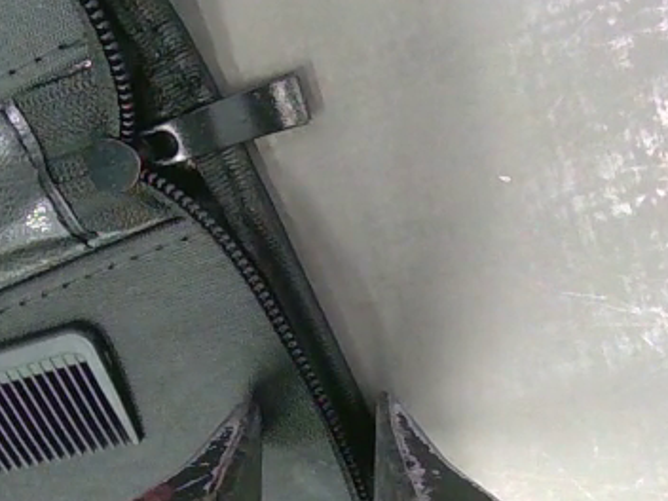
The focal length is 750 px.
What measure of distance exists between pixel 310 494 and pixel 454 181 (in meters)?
0.070

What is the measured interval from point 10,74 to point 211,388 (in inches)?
2.62

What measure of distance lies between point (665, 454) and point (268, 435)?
3.08 inches

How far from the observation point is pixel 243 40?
13.0cm

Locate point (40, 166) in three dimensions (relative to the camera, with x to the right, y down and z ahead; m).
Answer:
(-0.052, -0.015, 0.133)

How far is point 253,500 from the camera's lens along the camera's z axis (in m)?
0.110

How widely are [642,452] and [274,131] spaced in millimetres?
93

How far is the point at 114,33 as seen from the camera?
0.122 metres

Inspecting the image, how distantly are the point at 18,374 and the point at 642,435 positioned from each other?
0.411 ft

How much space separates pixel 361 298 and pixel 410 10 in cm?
5.2

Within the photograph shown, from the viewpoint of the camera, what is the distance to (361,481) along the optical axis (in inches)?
5.77

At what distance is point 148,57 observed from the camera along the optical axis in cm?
12.4

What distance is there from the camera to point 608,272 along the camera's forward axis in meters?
0.132

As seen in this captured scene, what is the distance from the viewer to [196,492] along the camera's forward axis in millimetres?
93

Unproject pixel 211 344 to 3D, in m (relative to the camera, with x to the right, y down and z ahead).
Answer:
(-0.023, 0.018, 0.142)

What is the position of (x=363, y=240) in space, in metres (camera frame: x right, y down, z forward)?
(0.005, -0.002, 0.138)

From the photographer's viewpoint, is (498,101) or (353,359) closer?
(498,101)

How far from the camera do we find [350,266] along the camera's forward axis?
14.0cm

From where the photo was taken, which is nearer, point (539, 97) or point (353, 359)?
point (539, 97)

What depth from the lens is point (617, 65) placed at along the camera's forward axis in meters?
0.121
